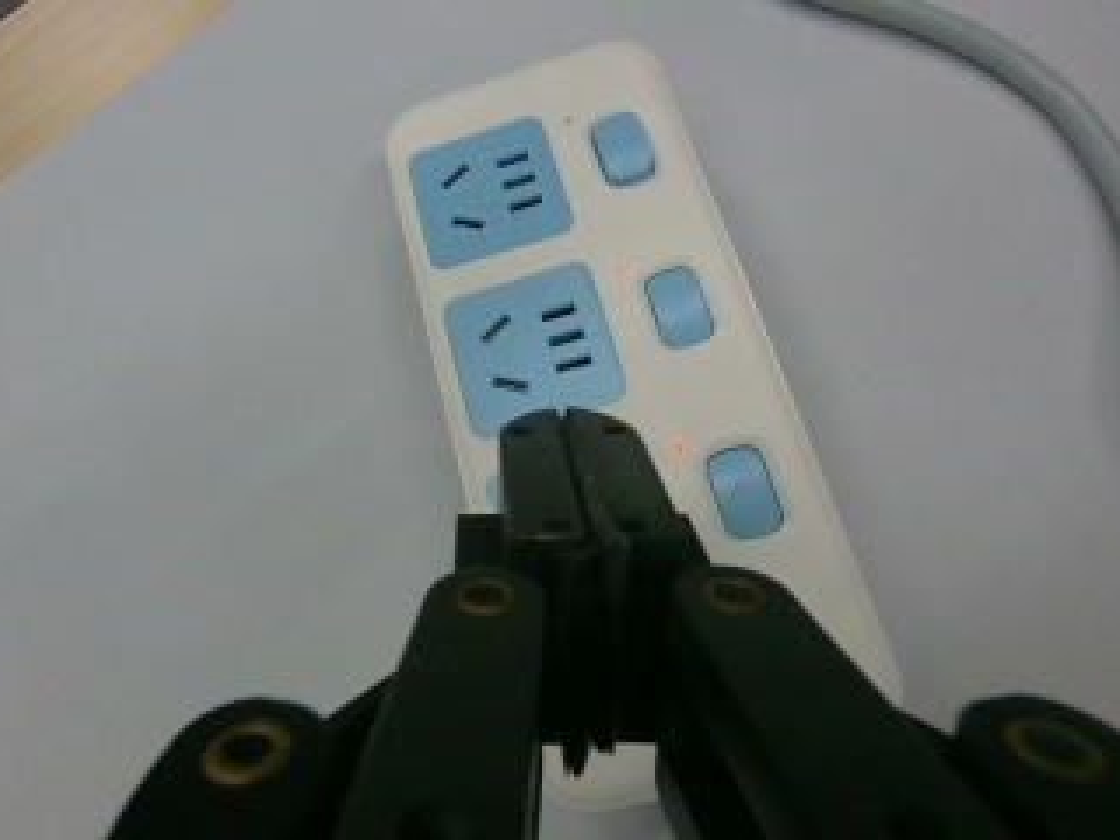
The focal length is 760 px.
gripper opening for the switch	12 millimetres.
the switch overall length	18 millimetres.
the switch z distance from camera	152 millimetres.
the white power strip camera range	161 millimetres.
